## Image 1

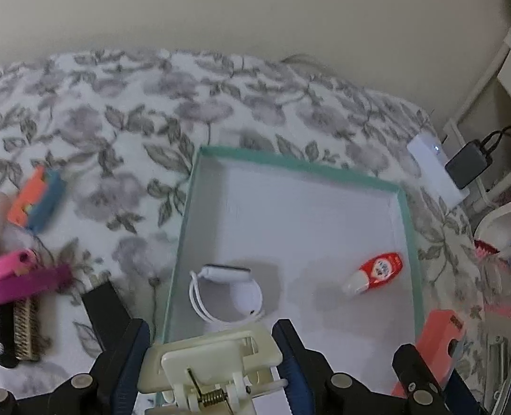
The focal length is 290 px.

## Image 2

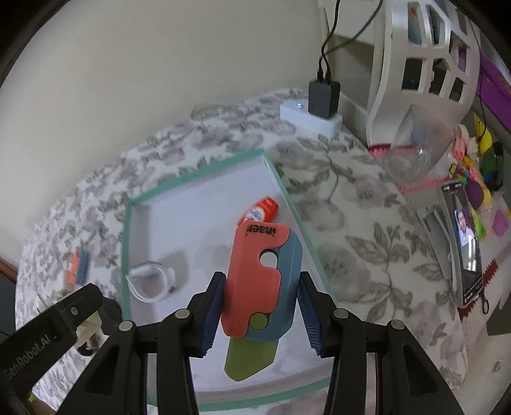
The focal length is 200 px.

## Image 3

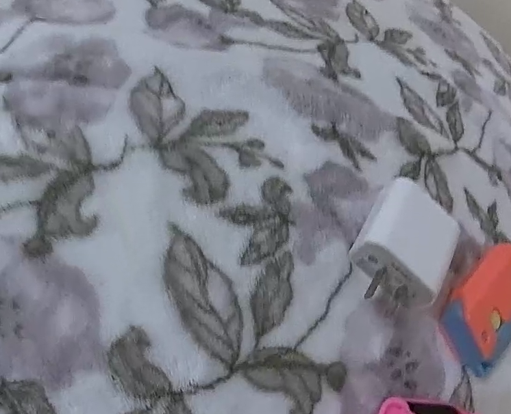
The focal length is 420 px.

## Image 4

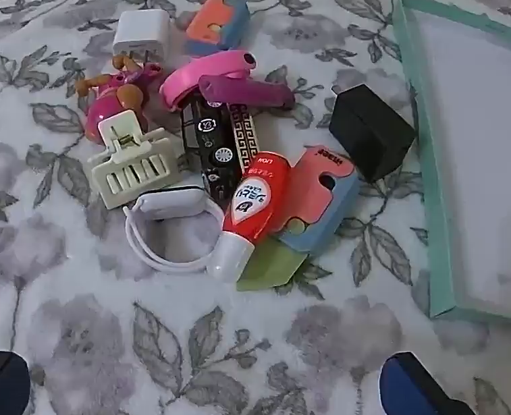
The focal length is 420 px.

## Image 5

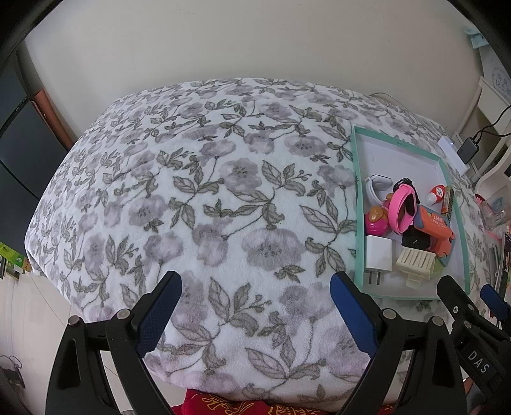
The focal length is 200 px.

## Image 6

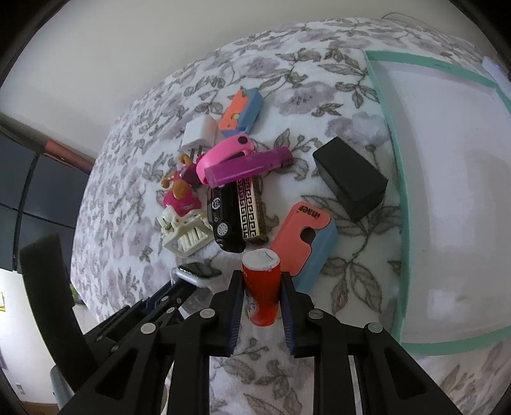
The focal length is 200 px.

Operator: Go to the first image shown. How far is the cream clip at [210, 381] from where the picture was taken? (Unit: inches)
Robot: As far as I can tell, the cream clip at [210, 381] is 3.2 in from the camera.
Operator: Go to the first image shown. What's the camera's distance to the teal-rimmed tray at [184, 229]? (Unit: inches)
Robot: The estimated depth of the teal-rimmed tray at [184, 229] from the camera is 9.6 in.
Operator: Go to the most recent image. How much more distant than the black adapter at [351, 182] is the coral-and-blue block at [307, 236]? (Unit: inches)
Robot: Taking the black adapter at [351, 182] as the reference, the coral-and-blue block at [307, 236] is farther away by 1.1 in.
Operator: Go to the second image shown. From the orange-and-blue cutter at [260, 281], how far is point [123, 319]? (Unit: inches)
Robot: The Euclidean distance from the orange-and-blue cutter at [260, 281] to point [123, 319] measures 7.8 in.
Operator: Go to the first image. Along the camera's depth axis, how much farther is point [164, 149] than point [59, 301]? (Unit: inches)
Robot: The distance from the camera to point [164, 149] minus the distance to point [59, 301] comes out to 4.1 in.
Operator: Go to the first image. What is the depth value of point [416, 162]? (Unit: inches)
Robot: From the lens, point [416, 162] is about 15.5 in away.
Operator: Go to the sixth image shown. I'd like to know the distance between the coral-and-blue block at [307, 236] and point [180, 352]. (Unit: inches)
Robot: The real-world distance between the coral-and-blue block at [307, 236] and point [180, 352] is approximately 4.4 in.
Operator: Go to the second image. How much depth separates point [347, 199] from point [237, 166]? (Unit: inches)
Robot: Along the depth axis, point [237, 166] lies beyond point [347, 199] by 1.5 in.
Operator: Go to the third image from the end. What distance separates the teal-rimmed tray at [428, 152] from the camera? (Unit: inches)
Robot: The teal-rimmed tray at [428, 152] has a depth from the camera of 10.6 in.
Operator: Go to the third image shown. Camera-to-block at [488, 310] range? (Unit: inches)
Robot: Relative to the camera, the block at [488, 310] sits at a depth of 7.1 in.
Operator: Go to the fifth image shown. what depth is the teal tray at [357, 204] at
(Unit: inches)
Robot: The distance from the camera to the teal tray at [357, 204] is 10.0 in.
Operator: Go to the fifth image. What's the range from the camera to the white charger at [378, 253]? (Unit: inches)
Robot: The depth of the white charger at [378, 253] is 8.0 in.
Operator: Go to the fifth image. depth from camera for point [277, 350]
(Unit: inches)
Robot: Relative to the camera, point [277, 350] sits at a depth of 7.4 in.
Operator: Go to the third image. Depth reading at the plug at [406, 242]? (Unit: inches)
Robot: In camera coordinates, the plug at [406, 242] has a depth of 6.8 in.
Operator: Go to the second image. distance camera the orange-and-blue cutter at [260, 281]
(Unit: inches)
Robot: As far as I can tell, the orange-and-blue cutter at [260, 281] is 4.1 in from the camera.
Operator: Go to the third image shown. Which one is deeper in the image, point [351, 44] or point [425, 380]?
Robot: When point [425, 380] and point [351, 44] are compared by camera distance, the farther is point [351, 44].
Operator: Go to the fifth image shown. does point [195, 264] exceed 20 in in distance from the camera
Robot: No.
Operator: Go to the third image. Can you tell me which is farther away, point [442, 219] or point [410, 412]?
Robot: Checking point [442, 219] against point [410, 412], the farther from the camera turns out to be point [442, 219].
